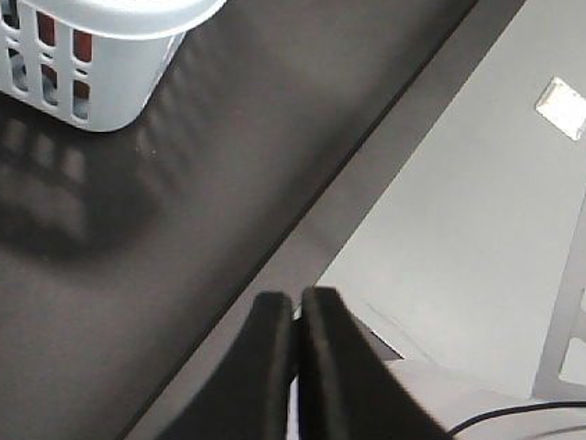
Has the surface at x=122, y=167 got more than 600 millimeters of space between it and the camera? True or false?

False.

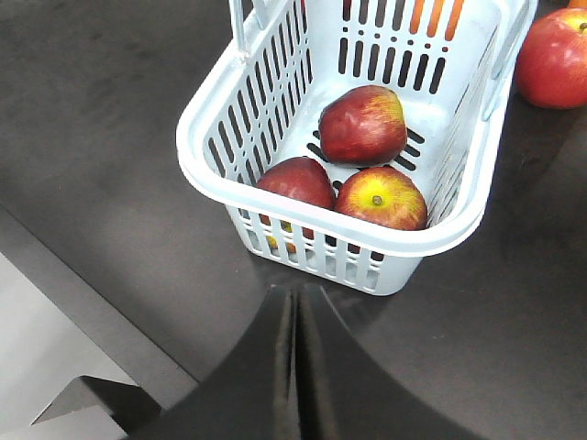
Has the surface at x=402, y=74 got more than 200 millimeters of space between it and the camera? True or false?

True.

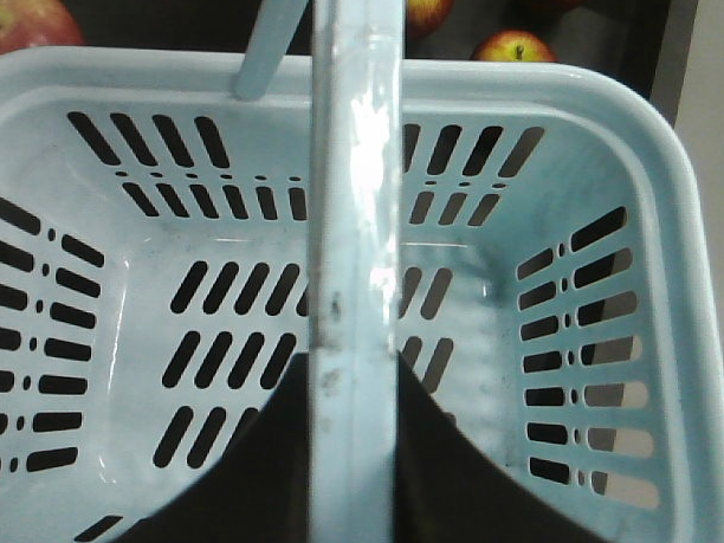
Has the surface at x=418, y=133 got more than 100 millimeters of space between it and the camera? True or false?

True.

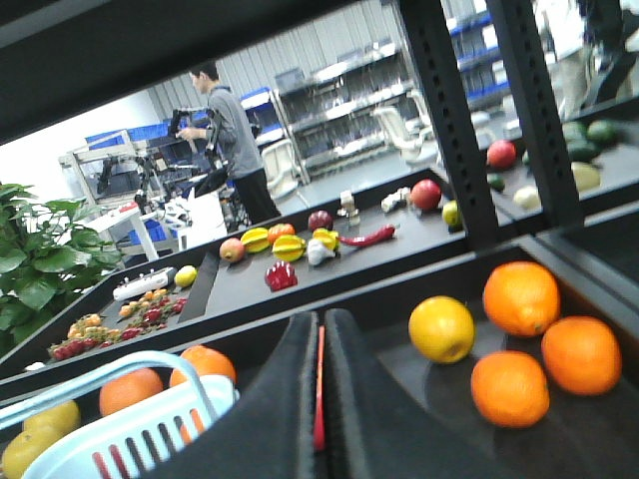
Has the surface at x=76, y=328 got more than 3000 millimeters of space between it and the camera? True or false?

False.

